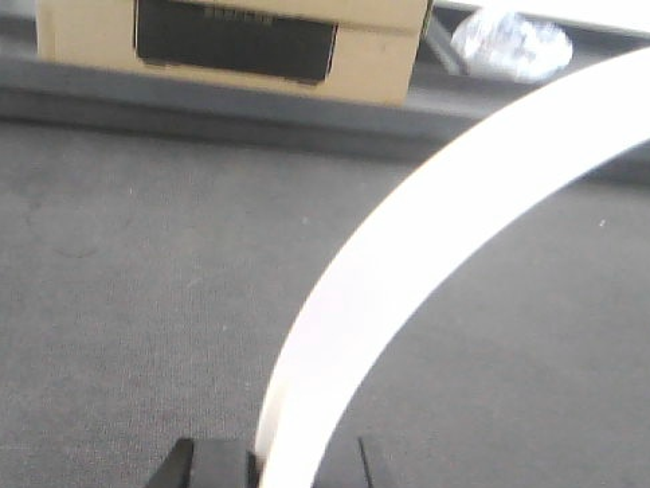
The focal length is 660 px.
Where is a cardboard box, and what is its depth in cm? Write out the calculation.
Location: (348, 50)
Endpoints: (39, 51), (415, 51)
Apparent size = 415 - 39 = 376 px
True size ≈ 45.5 cm
Distance from the camera = focal length × true size / apparent size = 660 × 45.5 / 376 = 79.9 cm
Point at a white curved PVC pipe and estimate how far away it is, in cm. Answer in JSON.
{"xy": [541, 141], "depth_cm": 8.3}
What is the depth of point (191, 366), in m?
0.54
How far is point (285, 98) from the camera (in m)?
0.82
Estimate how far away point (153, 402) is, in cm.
50.4
